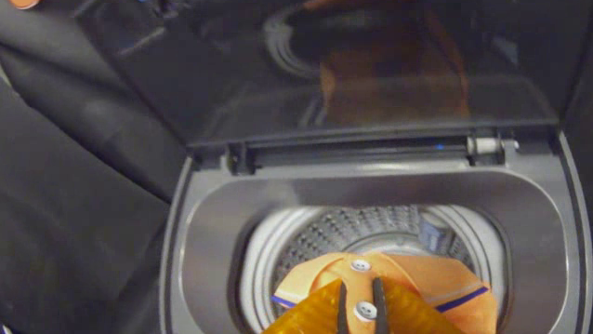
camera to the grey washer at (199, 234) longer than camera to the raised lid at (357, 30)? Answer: Yes.
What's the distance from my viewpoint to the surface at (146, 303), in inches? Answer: 37
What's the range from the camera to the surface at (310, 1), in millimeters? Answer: 137
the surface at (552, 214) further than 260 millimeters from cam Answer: No.
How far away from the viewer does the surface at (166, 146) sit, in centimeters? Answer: 92
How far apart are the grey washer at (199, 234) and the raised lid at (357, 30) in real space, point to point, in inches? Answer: 9
